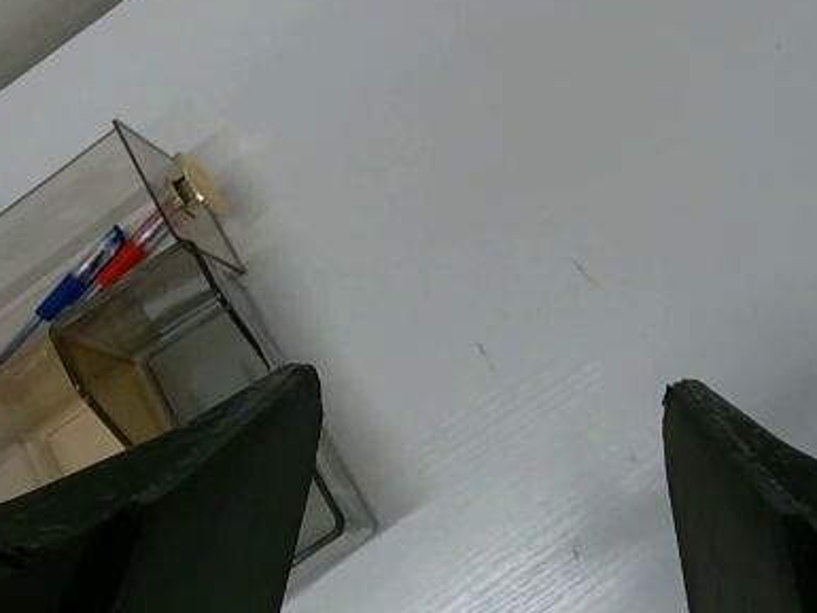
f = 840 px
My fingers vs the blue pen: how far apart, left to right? 0.235 meters left.
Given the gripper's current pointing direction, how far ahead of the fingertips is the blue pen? About 0.226 meters.
